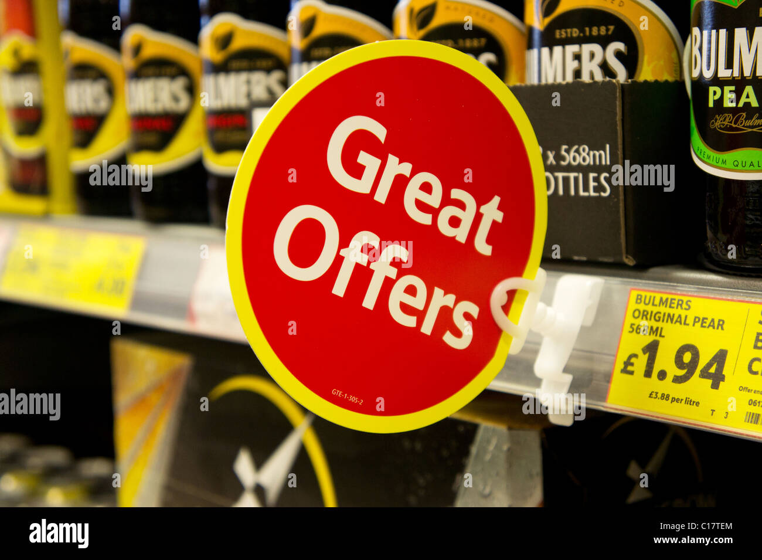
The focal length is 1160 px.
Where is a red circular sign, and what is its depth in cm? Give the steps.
Pixel: (385, 233)
Edge pixels: (349, 425), (422, 44)
Apparent size = √((422 − 349)² + (425 − 44)²) = 388 px
True size ≈ 13.0 cm
Distance = focal length × true size / apparent size = 1160 × 13.0 / 388 = 38.9 cm
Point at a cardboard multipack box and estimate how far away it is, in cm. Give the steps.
Pixel: (618, 171)
Edge pixels: (574, 81), (662, 262)
Apparent size = √((662 − 574)² + (262 − 81)²) = 201 px
True size ≈ 8.0 cm
Distance = focal length × true size / apparent size = 1160 × 8.0 / 201 = 46.2 cm
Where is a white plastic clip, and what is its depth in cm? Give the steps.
Pixel: (551, 329)
Edge pixels: (543, 270), (557, 424)
Apparent size = √((557 − 543)² + (424 − 270)²) = 155 px
True size ≈ 5.7 cm
Distance = focal length × true size / apparent size = 1160 × 5.7 / 155 = 42.7 cm
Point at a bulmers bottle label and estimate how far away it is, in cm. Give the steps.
Pixel: (238, 84)
Edge pixels: (221, 175), (249, 22)
Apparent size = √((249 − 221)² + (175 − 22)²) = 156 px
True size ≈ 8.0 cm
Distance = focal length × true size / apparent size = 1160 × 8.0 / 156 = 59.5 cm
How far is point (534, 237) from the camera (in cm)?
40.4
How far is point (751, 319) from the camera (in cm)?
40.5
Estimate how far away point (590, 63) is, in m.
0.48
